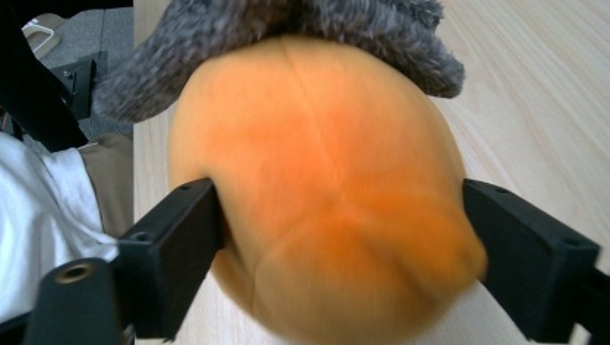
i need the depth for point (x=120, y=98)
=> About 0.12 meters.
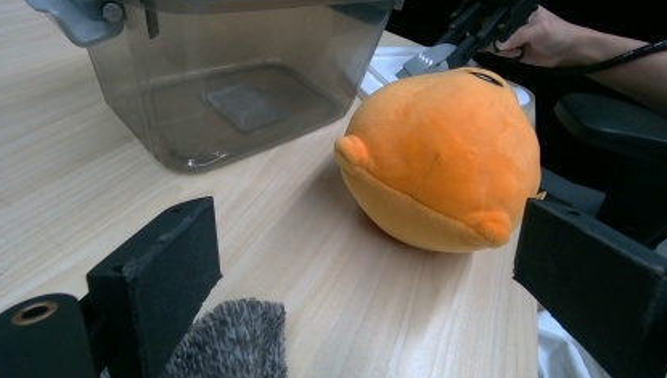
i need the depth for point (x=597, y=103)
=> About 0.39 meters.
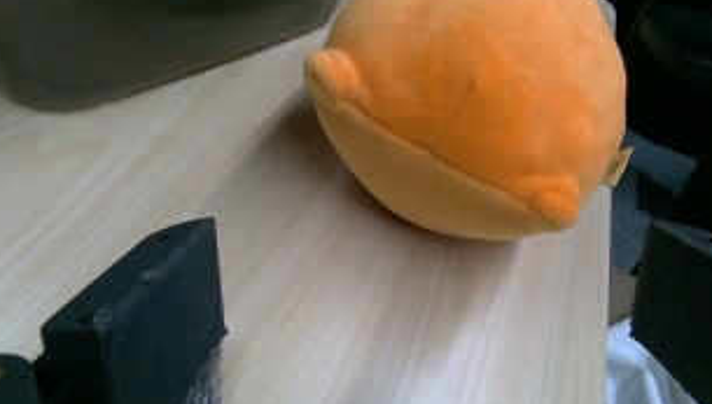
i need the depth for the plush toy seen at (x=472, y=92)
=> About 0.17 meters.
